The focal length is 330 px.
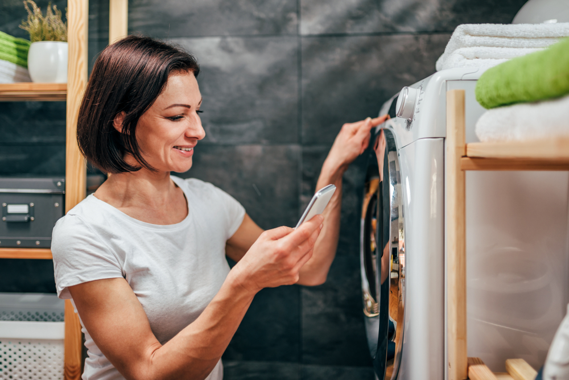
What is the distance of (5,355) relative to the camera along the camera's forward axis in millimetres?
1043

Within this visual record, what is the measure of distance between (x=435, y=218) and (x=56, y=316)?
128 centimetres

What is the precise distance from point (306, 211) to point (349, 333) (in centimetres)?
78

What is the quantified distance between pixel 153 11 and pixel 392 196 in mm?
1138

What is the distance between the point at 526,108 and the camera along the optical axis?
0.41 metres

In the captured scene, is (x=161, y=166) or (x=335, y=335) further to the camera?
(x=335, y=335)

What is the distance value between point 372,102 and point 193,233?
2.58ft

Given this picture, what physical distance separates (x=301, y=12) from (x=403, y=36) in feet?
1.25

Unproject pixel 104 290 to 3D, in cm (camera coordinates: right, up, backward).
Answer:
(-38, -22, -70)

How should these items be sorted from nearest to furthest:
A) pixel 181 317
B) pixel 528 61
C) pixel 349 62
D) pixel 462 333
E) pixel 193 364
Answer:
pixel 528 61, pixel 462 333, pixel 193 364, pixel 181 317, pixel 349 62

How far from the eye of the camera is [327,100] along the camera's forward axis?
1.21m

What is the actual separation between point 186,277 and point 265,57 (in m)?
0.83

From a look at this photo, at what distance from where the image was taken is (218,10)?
1.22m

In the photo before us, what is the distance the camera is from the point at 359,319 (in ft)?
4.04

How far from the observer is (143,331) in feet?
2.29

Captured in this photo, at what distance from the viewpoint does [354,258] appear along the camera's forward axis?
1.23 m

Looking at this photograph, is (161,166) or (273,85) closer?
(161,166)

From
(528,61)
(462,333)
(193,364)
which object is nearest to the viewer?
(528,61)

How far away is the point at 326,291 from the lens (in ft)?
4.06

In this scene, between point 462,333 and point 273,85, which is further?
point 273,85

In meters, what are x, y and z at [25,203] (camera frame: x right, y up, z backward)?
(-0.81, -0.04, -1.02)

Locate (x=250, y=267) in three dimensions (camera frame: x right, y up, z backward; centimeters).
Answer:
(-7, -15, -65)

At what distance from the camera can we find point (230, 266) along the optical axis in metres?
1.27
